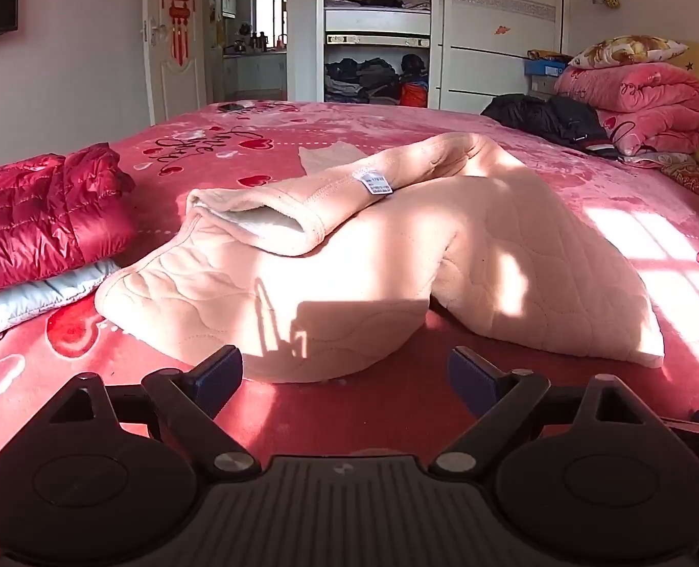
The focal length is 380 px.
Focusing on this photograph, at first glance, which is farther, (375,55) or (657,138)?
(375,55)

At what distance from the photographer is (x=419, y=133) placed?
0.887 metres

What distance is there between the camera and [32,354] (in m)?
0.239

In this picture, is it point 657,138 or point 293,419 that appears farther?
point 657,138

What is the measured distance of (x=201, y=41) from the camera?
7.679ft

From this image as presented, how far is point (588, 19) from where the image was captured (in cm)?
147.1

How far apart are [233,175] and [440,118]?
85.5 cm

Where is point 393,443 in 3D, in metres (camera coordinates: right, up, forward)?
(0.025, -0.093, 0.205)

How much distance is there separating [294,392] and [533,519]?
204mm

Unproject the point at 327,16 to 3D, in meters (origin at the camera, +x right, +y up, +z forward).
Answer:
(-0.138, 1.649, 1.928)

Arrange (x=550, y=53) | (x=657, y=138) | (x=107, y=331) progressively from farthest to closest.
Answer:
(x=550, y=53)
(x=657, y=138)
(x=107, y=331)

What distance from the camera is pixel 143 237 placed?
1.306 ft

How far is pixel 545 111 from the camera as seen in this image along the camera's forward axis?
3.335 ft

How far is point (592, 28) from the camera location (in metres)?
1.465

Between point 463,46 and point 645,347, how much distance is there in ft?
7.603

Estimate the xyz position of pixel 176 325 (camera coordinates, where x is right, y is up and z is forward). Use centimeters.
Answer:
(-12.4, -3.2, 25.3)

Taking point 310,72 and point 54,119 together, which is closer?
point 54,119

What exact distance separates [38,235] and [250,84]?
4399 mm

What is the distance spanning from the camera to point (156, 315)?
0.258 m

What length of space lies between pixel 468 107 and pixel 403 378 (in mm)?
2344

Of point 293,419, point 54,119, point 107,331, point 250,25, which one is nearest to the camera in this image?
point 293,419

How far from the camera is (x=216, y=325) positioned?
0.254 metres

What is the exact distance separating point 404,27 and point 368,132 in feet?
5.460
